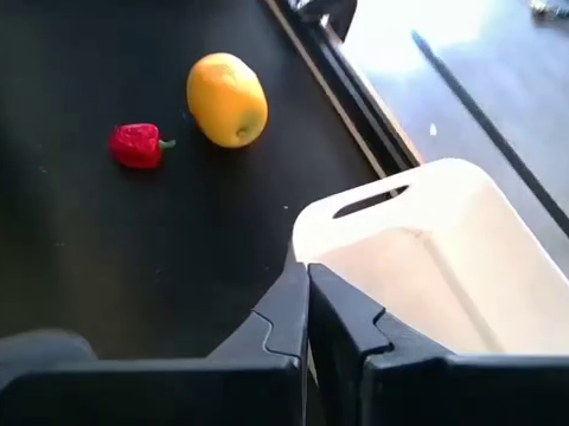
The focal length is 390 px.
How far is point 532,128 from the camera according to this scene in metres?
1.733

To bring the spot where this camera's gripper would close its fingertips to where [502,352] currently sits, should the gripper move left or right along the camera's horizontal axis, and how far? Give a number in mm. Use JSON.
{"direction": "right", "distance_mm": 141}

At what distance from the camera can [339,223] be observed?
0.812 ft

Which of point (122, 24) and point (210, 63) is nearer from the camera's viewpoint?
point (210, 63)

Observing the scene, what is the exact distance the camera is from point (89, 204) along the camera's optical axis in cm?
26.4

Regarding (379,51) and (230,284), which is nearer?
(230,284)

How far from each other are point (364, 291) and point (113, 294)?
0.167 meters

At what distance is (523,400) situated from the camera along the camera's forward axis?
1.41 inches

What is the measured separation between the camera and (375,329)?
0.220 ft

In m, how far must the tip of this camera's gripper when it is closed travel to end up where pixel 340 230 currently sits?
0.152

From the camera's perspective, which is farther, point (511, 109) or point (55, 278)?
point (511, 109)

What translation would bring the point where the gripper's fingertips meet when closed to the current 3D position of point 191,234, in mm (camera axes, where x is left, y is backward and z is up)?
(73, -159, 3)

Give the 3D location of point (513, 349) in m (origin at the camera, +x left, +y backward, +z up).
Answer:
(-0.153, -0.259, -0.092)

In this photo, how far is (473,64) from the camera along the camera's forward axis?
1888 mm

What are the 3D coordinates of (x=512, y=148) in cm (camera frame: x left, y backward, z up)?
(-96.4, -164.4, 27.3)

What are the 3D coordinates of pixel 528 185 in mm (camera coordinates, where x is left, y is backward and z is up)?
(-974, -1557, 111)

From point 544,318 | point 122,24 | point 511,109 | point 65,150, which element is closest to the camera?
point 544,318

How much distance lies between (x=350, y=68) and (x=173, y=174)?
0.654 feet

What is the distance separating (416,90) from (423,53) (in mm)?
278

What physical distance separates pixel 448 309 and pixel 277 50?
0.281 metres

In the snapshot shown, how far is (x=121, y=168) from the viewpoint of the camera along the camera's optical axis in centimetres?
28.2

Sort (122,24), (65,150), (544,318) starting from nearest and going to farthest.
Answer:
(544,318) → (65,150) → (122,24)

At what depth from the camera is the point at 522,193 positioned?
1.522 metres

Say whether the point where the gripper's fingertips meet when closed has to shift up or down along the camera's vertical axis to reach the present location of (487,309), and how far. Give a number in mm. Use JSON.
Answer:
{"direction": "down", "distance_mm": 48}

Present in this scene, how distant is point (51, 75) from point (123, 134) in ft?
0.340

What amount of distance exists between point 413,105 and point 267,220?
5.102 feet

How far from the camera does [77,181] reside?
0.269m
